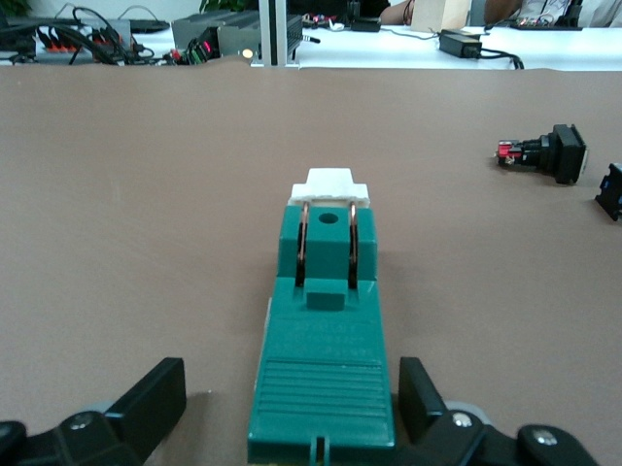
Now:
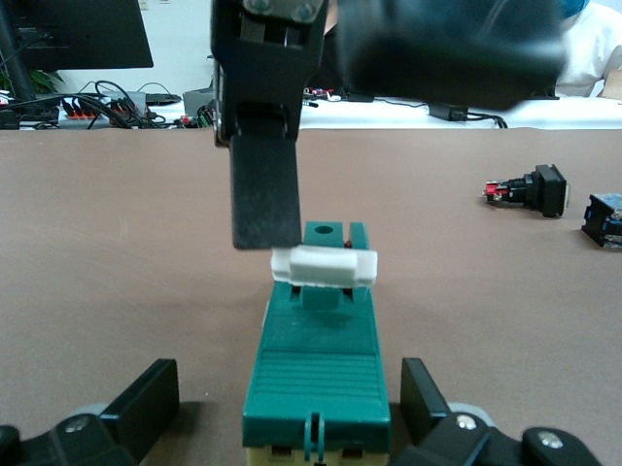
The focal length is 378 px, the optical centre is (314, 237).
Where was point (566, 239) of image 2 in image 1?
[578, 211]
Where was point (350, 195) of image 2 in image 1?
[354, 154]
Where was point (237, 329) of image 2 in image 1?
[238, 316]
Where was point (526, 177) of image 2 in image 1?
[542, 138]
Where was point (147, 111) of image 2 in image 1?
[133, 42]
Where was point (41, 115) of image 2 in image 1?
[16, 45]
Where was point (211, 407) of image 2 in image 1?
[215, 405]
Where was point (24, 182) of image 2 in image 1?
[6, 133]
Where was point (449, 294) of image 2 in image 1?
[455, 277]
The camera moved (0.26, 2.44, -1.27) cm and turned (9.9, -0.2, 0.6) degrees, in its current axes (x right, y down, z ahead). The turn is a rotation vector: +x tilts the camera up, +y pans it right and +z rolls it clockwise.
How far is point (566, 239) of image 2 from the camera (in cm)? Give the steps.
Same point in image 1: (578, 211)
Lens distortion: small
Without the rotation = (578, 211) rotated by (-9.9, 0.2, -0.6) degrees = (581, 274)
Disparity in y = 274 − 239 = 35 px
Pixels from centre = 274 − 237 = 37 px
Depth = (focal length × move down − pixels from centre × move ahead) / disparity = (378 × 2.44 − 37 × (-1.27)) / 35 = (922.32 − (-46.99)) / 35 = 969.31 / 35 = 27.7 cm
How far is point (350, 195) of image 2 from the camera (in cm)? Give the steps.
Same point in image 1: (354, 154)
Lens distortion: small
Without the rotation = (354, 154) rotated by (-9.9, 0.2, -0.6) degrees = (354, 220)
Disparity in y = 220 − 195 = 25 px
Pixels from centre = 220 − 237 = -17 px
Depth = (focal length × move down − pixels from centre × move ahead) / disparity = (378 × 2.44 − (-17) × (-1.27)) / 25 = (922.32 − 21.59) / 25 = 900.73 / 25 = 36.0 cm
